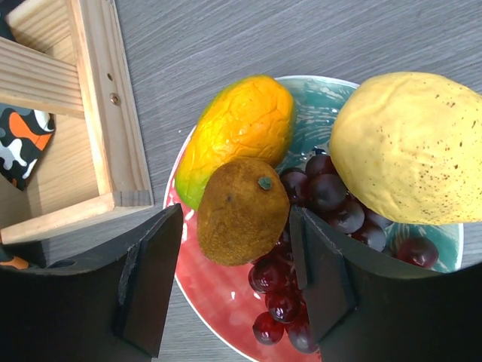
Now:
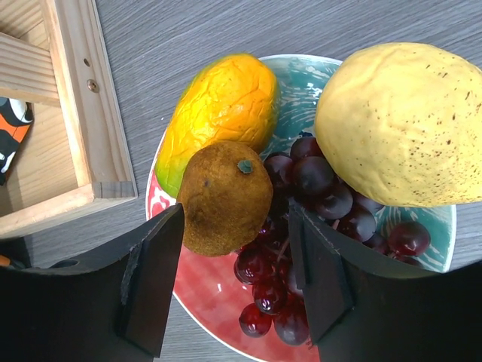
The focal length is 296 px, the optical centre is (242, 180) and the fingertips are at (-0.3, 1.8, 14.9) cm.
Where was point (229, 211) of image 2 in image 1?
[250, 224]
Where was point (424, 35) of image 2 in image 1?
[433, 59]
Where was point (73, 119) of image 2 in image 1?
[96, 131]
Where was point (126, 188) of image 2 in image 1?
[143, 196]
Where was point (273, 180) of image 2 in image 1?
[289, 195]
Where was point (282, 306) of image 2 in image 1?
[295, 315]
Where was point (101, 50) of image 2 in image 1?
[122, 65]
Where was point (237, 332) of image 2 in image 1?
[249, 340]
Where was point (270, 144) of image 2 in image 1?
[284, 159]
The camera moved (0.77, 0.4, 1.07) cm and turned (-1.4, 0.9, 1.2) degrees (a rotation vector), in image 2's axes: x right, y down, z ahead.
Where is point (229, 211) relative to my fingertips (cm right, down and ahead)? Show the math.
Match in image 1: (250, 224)
Lens distortion: small
With the camera's turn undone = (250, 224) rotated by (1.4, -0.9, -1.2) degrees = (246, 216)
Shift in x = 246 - 229 = 17 px
Pixels from centre = 246 - 242 = 4 px
Depth = (focal length * move right - pixels from centre * move ahead) / shift = (296 * 0.77 - 4 * 1.07) / 17 = (227.92 - 4.28) / 17 = 223.64 / 17 = 13.2 cm
Right of the camera = (x - centre x) * depth / focal length = (229 - 242) * 13.2 / 296 = -0.6 cm
Down from the camera = (y - centre y) * depth / focal length = (211 - 180) * 13.2 / 296 = 1.4 cm
Offset = (right, down, depth) - fingertips = (-0.6, 1.4, 13.2) - (-0.3, 1.8, 14.9) = (-0.3, -0.4, -1.7) cm
Is that point where the fingertips would close? maybe
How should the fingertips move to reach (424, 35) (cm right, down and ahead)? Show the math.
Match in image 1: (433, 59)
Lens distortion: small
With the camera's turn undone = (433, 59) rotated by (1.4, -0.9, -1.2) degrees = (426, 48)
Shift in y = 48 - 35 = 13 px
Pixels from centre = 48 - 180 = -132 px
Depth = (focal length * move down - pixels from centre * move ahead) / shift = (296 * 0.4 - (-132) * 1.07) / 13 = (118.4 - (-141.24)) / 13 = 259.64 / 13 = 20.0 cm
Right of the camera ≈ 12.5 cm
Down from the camera ≈ -9.9 cm
Offset = (right, down, depth) - fingertips = (12.5, -9.9, 20.0) - (-0.3, 1.8, 14.9) = (12.8, -11.7, 5.1) cm
Is that point where the fingertips would close? no
